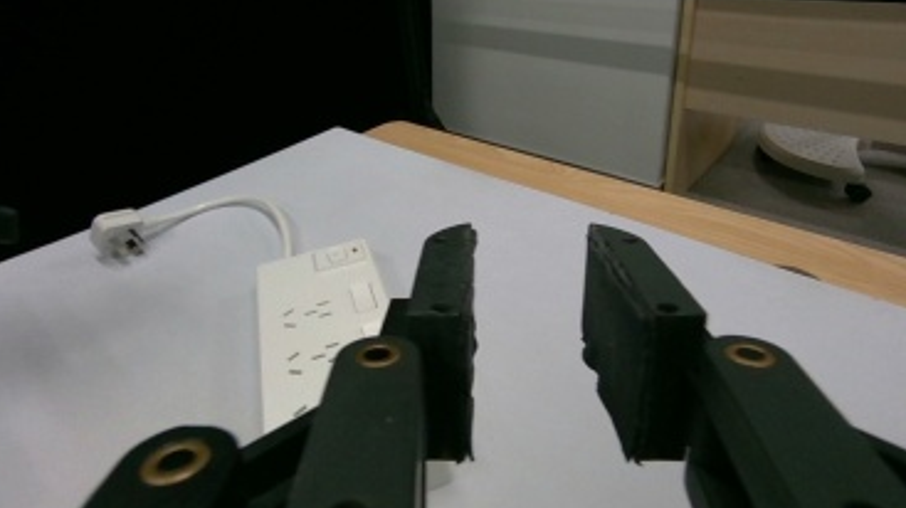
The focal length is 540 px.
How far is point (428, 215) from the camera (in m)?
0.50
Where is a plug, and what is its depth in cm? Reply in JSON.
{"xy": [119, 240], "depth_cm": 46.9}
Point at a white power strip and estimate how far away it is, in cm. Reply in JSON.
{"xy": [322, 292], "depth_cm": 37.1}
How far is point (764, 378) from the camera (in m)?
0.06
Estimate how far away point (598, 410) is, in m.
0.30
